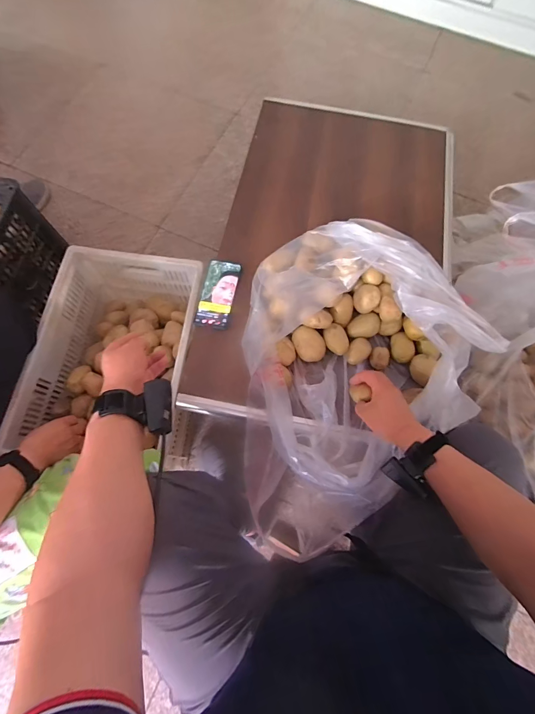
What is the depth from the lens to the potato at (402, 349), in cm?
68.2
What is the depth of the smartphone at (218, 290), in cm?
72.1
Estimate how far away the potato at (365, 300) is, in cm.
66.7
